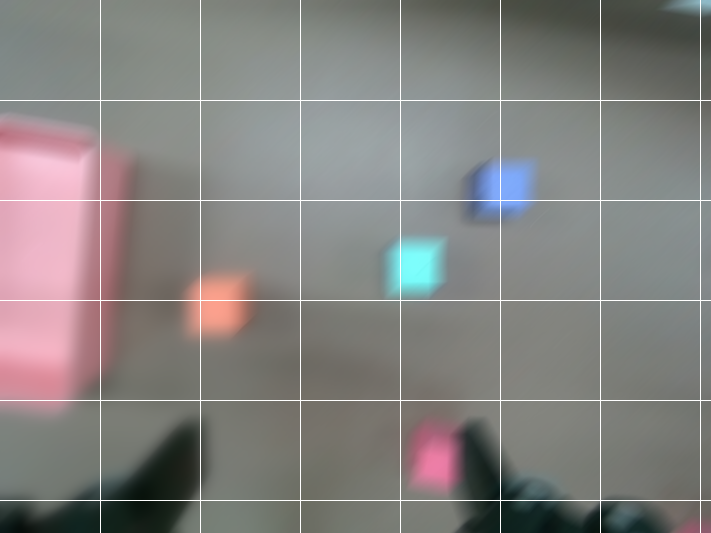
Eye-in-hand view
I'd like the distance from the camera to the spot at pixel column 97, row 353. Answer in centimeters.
Looks like 55.9 cm.
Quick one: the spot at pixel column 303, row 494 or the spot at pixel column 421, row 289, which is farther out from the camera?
The farther one is the spot at pixel column 303, row 494.
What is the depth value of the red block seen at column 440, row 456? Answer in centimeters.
Somewhere near 56.8 cm.
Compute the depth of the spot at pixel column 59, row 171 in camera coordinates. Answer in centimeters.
The camera is 56.2 cm from the spot at pixel column 59, row 171.
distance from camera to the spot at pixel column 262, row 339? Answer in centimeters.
Roughly 60.5 cm from the viewpoint.
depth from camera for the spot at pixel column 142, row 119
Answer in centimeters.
56.4 cm from the camera.
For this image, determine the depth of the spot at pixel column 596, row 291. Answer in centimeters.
The depth is 60.9 cm.
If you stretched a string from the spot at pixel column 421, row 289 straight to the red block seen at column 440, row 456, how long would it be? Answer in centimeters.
I'd say 22.7 cm.
